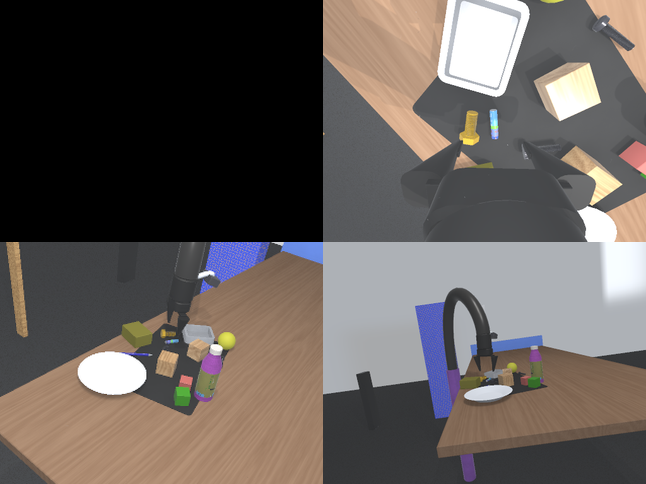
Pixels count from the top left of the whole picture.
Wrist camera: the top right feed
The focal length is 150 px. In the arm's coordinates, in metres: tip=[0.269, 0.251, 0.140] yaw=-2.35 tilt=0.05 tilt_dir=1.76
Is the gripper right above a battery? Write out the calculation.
Battery: pixel (493, 123)
Spot straight below the gripper: (492, 128)
Gap right in the picture ≈ 0.002 m
Gap up in the picture ≈ 0.008 m
Picture right, in the arm's axes = (cos(yaw), sin(yaw)) = (cos(-2.35), sin(-2.35)) = (-0.703, -0.711)
Picture up, in the arm's axes = (-sin(yaw), cos(yaw)) = (0.711, -0.703)
Move = gap right × picture right + gap up × picture up = 0.002 × (-0.703, -0.711) + 0.008 × (0.711, -0.703) = (0.004, -0.007) m
Goal = tip + move = (0.269, 0.251) + (0.004, -0.007) = (0.273, 0.244) m
Distance to move = √(0.004² + (-0.007)²) = 0.008 m
Lined up (within 0.02 m)? 0.008 < 0.02, so yes
